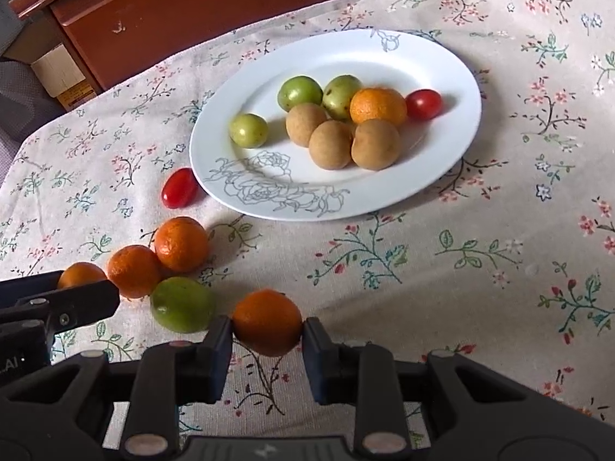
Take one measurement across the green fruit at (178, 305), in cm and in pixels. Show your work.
Physical size ≈ 3.3 cm
Opposite edges: (150, 305), (214, 305)
Apparent size = 214 - 150 = 64 px
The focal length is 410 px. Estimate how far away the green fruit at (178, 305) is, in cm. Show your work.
Distance = focal length * physical size / apparent size = 410 * 3.3 / 64 = 21.1 cm
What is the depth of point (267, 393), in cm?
17.5
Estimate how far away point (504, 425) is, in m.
0.055
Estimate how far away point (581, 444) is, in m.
0.045
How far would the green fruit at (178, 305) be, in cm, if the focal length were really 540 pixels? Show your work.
Distance = focal length * physical size / apparent size = 540 * 3.3 / 64 = 27.8 cm
